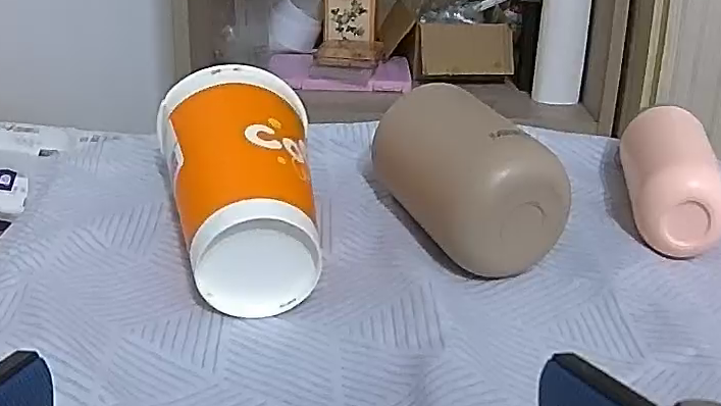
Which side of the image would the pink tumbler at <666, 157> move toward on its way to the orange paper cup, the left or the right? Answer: left
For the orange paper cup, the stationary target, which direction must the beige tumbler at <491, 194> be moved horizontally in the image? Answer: left
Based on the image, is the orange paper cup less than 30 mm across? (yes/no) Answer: no
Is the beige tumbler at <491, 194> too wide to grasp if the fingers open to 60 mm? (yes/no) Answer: yes
